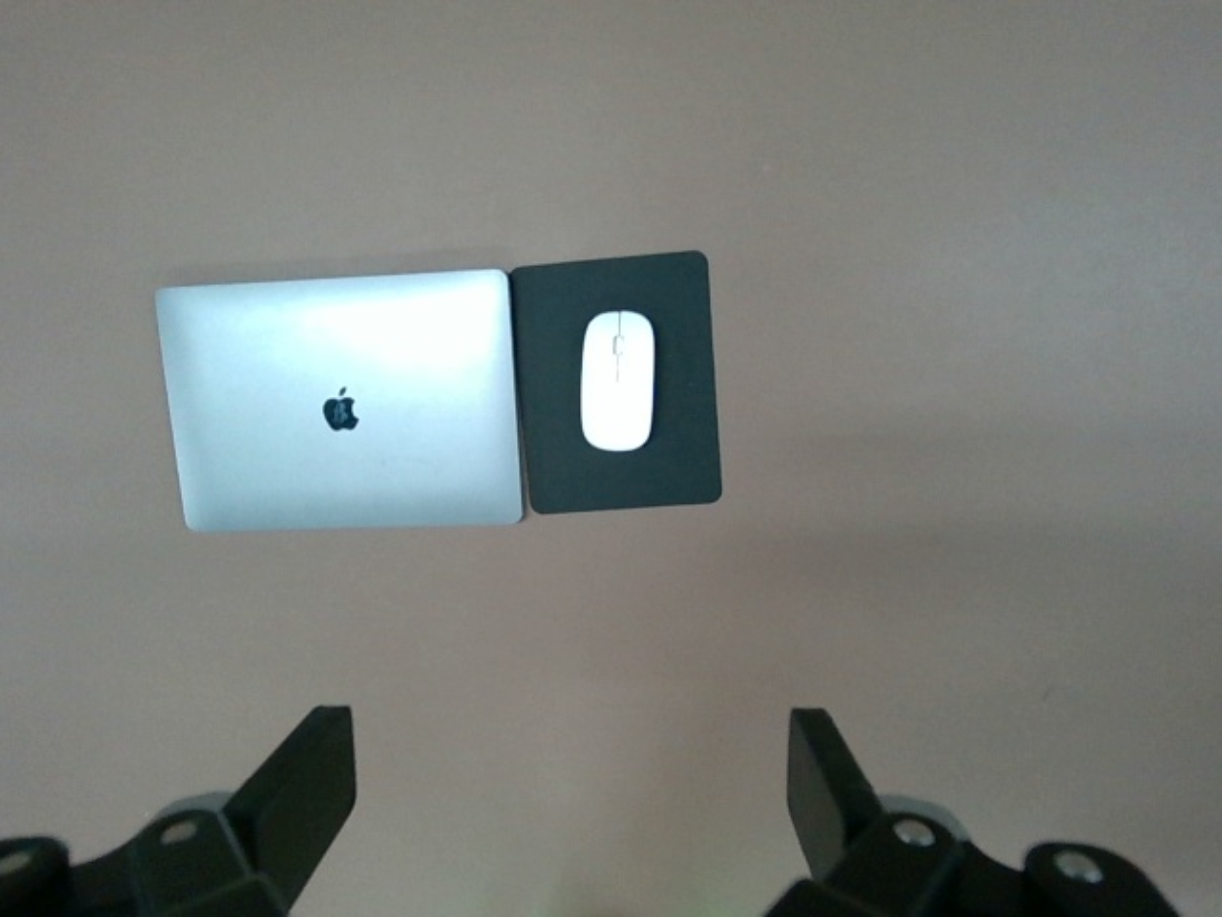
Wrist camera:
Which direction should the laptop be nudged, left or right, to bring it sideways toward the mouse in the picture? right
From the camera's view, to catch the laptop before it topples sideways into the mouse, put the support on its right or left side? right
